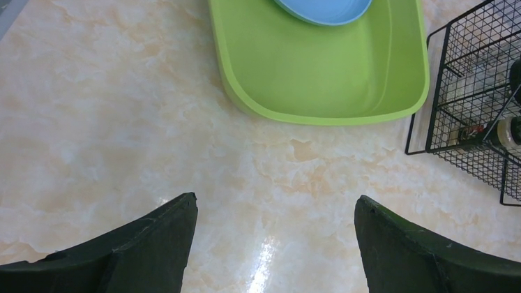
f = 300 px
Input: In this wrist-cam shot, is the blue plate at (326, 10) on the left or the right side of the fingers?
Output: Right, that's it.
Input: Checking: how far is the blue plate at (326, 10) from my camera right now?
Output: 41.0 centimetres or so.
